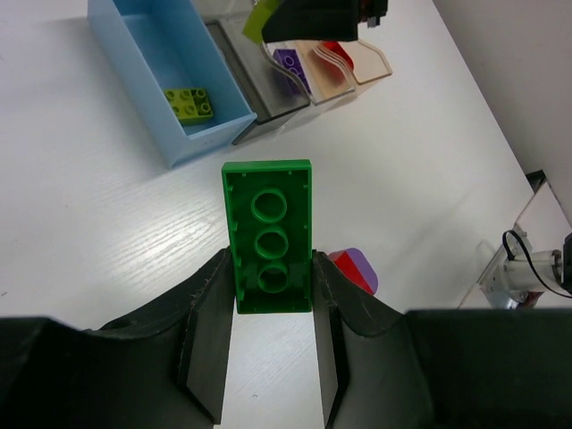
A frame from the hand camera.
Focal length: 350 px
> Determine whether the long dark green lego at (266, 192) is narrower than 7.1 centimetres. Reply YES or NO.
YES
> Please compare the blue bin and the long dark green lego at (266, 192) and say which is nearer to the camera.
the long dark green lego
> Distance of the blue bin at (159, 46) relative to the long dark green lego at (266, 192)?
32.7 centimetres
